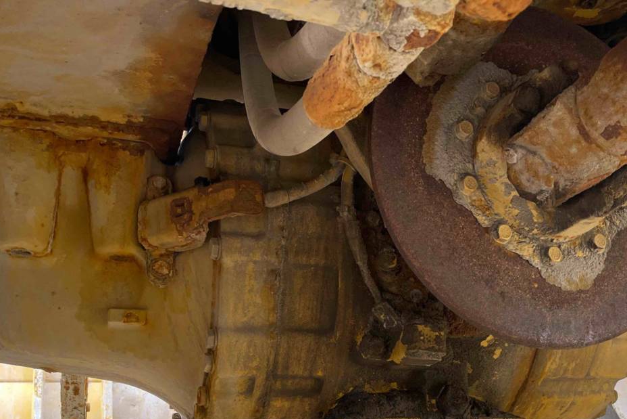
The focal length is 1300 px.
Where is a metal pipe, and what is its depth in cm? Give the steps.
Position in the image: (266, 102)
Edges: (238, 19), (297, 154)
Size in pixels = √((297 − 238)² + (154 − 19)²) = 147 px
Physical size ≈ 22.0 cm
Depth = focal length × physical size ÷ size in pixels = 1300 × 22.0 ÷ 147 = 194.6 cm
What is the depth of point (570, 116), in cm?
183.8
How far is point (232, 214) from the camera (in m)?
2.063
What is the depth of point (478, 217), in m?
1.939
